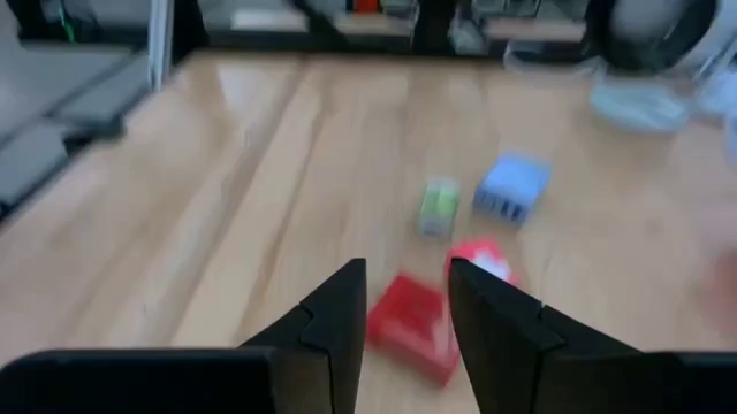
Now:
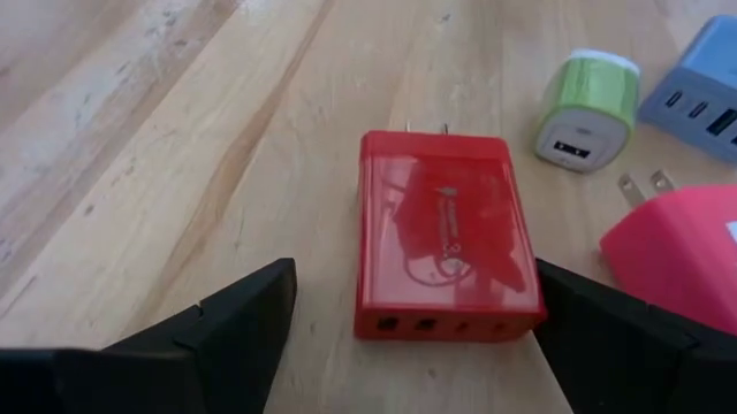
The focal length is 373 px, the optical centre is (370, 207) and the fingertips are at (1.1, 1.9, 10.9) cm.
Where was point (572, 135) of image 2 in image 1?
[430, 226]
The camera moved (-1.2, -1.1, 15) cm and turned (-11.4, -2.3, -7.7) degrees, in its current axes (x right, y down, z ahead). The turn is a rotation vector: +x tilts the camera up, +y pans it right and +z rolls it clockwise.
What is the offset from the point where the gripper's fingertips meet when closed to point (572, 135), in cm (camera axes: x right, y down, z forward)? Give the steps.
Match in image 1: (430, 226)
Lens distortion: small
Without the rotation = (430, 226) rotated by (11.4, 2.3, 7.7) degrees = (448, 161)
Parallax in x = 448 - 572 = -124 px
Pixels from centre = 448 - 370 = 78 px
Depth = (focal length * move right - pixels from centre * move ahead) / parallax = (373 * (-1.2) - 78 * 15) / (-124) = (-447.6 - 1170) / (-124) = -1617.6 / (-124) = 13.0 cm
Right of the camera = (x - centre x) * depth / focal length = (572 - 370) * 13.0 / 373 = 7.0 cm
Down from the camera = (y - centre y) * depth / focal length = (135 - 207) * 13.0 / 373 = -2.5 cm
Offset = (right, down, depth) - fingertips = (7.0, -2.5, 13.0) - (1.1, 1.9, 10.9) = (5.9, -4.4, 2.1) cm
Between the fingers? no
